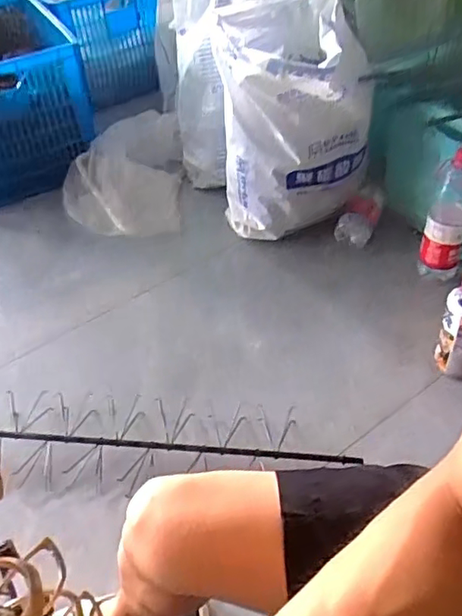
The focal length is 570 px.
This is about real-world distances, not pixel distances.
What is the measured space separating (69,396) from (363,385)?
532mm

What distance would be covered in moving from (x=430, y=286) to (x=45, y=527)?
0.889m

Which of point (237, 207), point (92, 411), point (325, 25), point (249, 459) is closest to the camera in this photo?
point (249, 459)

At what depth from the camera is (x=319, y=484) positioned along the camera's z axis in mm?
473

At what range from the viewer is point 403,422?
3.183ft

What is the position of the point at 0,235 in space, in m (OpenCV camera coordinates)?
(-0.529, -0.166, 1.311)

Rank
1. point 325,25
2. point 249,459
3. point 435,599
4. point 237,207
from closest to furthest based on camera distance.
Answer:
point 435,599, point 249,459, point 325,25, point 237,207

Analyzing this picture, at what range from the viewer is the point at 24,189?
160.1cm

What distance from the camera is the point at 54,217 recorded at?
140.5 centimetres

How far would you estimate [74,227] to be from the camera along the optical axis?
1402mm

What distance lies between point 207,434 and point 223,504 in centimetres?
54.5

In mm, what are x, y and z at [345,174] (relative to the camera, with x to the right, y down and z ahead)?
(252, -292, 1251)

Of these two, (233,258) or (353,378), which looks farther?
(233,258)

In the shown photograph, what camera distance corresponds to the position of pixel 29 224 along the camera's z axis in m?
1.368

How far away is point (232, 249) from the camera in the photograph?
1.270m

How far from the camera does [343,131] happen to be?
1.182m

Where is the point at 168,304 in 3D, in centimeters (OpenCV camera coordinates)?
(-13.3, -0.7, 120.7)

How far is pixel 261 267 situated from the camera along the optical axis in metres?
1.272

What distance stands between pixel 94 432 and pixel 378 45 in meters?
1.067

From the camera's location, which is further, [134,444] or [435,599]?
[134,444]

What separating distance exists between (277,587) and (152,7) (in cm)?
201.0

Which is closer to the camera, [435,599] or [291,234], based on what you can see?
[435,599]

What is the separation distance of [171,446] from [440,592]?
0.633 meters
